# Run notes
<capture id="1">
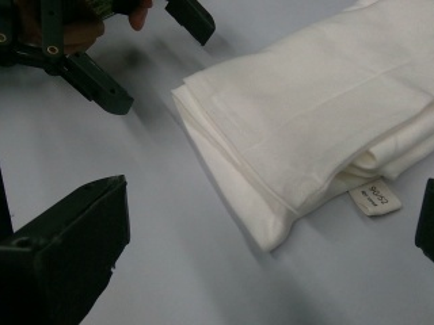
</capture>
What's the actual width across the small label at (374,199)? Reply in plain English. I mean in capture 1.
The small label at (374,199): about 22 mm.
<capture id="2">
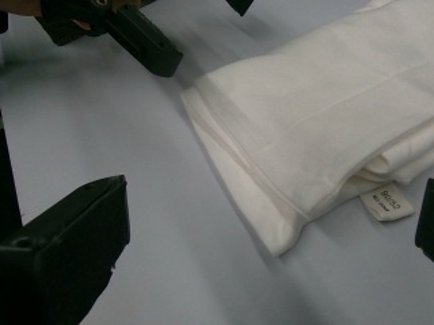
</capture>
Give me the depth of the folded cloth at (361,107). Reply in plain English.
Maybe 172 mm.
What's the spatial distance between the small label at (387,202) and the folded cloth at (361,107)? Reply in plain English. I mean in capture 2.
Estimated: 56 mm.
